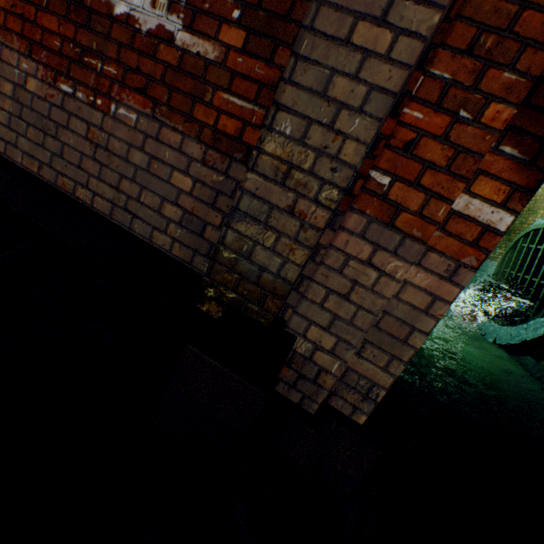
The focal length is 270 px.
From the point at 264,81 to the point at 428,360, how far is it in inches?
202

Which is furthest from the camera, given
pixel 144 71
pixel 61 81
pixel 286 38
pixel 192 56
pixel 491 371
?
pixel 491 371

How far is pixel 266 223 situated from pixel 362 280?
1.68ft

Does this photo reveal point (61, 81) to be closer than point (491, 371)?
Yes

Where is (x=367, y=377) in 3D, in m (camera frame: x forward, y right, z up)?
(1.48, 0.52, -0.58)

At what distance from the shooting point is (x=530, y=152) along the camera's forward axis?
44.0 inches

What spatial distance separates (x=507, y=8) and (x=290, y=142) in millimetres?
853

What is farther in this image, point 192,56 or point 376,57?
point 192,56

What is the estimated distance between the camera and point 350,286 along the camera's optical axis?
4.15 ft

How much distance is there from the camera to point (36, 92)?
5.56 feet

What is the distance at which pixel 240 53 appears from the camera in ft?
4.31

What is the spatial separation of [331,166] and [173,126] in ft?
3.06

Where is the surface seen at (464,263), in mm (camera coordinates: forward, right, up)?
(1255, 888, 37)

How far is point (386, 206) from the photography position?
3.81 ft

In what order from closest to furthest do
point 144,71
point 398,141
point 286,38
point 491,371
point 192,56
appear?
point 398,141 → point 286,38 → point 192,56 → point 144,71 → point 491,371

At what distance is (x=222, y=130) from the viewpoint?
1.41 m

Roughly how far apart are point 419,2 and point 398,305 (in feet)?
3.88

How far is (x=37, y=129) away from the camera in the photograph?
1.74m

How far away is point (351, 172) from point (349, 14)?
553mm

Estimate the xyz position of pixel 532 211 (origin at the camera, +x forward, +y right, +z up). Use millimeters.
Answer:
(7441, 7127, 1663)

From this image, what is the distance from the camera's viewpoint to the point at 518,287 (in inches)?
258

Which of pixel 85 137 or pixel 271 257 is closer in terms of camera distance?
pixel 271 257

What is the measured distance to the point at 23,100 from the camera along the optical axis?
1736mm
